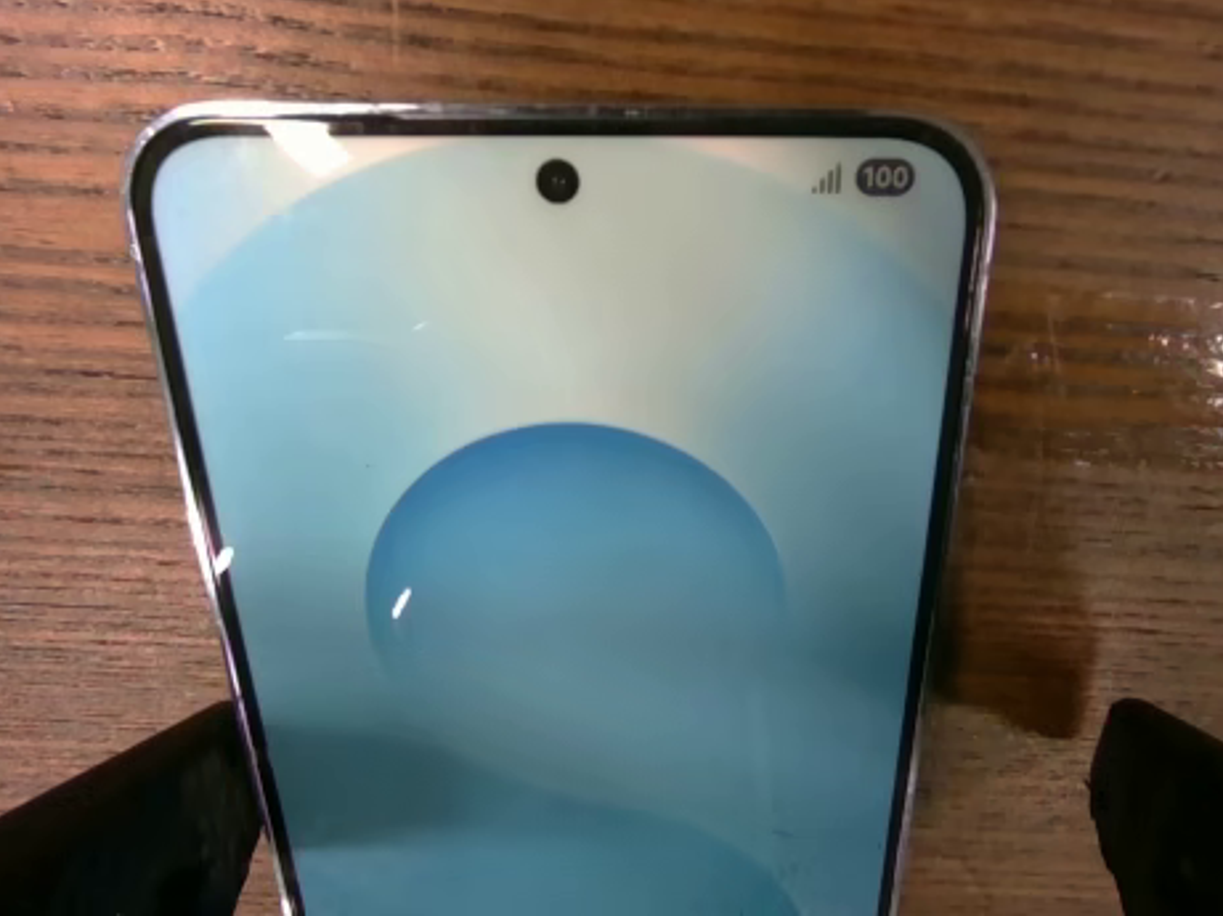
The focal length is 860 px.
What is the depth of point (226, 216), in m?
0.068
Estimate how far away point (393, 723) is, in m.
0.084
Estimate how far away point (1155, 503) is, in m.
0.090
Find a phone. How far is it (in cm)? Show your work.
Pixel: (566, 341)
Endpoints: (190, 508), (949, 518)
Size in pixels = sqrt((949 - 190)^2 + (518 - 508)^2) = 759 px
True size: about 6.9 cm
Distance = focal length * true size / size in pixels = 860 * 6.9 / 759 = 7.8 cm
